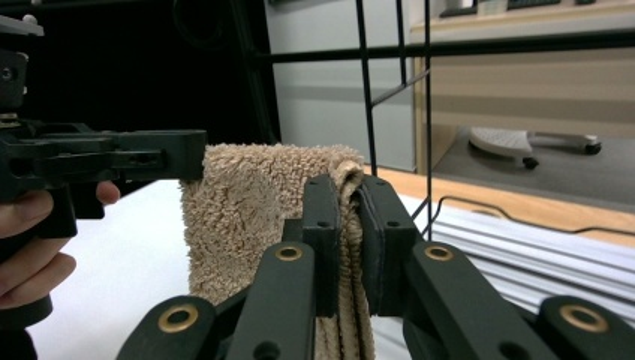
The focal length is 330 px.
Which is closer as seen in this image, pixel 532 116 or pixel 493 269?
pixel 493 269

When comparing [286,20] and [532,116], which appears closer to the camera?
[532,116]

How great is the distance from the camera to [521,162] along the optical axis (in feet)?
5.440

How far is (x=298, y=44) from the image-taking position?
167.2 cm

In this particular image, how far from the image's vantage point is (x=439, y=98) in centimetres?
142.9

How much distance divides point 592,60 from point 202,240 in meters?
1.381

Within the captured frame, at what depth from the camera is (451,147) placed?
1.941m

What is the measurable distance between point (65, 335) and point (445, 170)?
1.707 meters

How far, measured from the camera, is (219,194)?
164mm

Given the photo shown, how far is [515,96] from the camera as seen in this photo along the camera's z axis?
1.239 meters

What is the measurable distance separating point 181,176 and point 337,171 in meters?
0.091

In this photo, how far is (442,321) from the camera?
5.6 cm

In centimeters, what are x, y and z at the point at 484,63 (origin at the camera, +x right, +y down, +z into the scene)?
(65.6, -45.6, 125.9)

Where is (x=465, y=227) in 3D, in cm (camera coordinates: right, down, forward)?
(17.6, 5.5, 38.3)

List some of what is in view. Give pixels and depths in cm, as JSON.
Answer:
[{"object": "towel", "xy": [247, 218], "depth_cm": 16.0}]

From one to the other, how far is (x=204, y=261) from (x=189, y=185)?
0.041 m

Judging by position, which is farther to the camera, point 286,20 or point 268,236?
point 286,20

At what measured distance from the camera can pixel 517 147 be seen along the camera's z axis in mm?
1623
